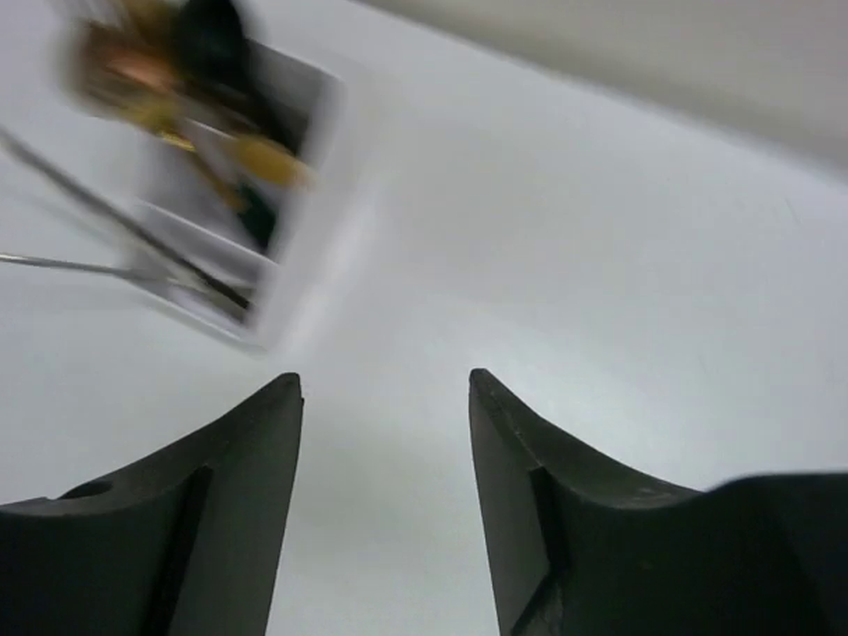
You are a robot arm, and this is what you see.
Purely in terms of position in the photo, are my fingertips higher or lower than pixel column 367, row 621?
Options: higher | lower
higher
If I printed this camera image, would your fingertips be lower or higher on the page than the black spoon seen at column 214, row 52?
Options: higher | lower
lower
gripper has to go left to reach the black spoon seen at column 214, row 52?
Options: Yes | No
Yes
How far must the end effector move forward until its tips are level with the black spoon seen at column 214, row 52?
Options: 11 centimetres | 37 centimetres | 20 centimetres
20 centimetres
